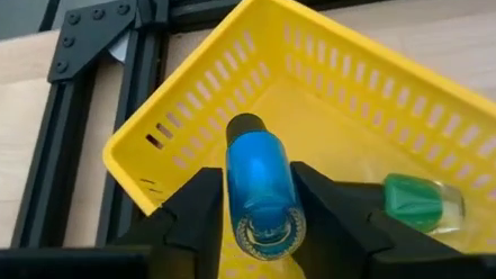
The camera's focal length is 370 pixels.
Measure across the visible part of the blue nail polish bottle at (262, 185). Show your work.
Real size ~ 1.7 cm
Edge pixels: (228, 193), (293, 179)
Size in pixels = sqrt((293 - 228)**2 + (193 - 179)**2) = 66 px
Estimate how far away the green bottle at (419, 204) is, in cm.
16.9
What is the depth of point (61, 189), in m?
0.22
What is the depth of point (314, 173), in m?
0.10
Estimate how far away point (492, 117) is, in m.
0.13
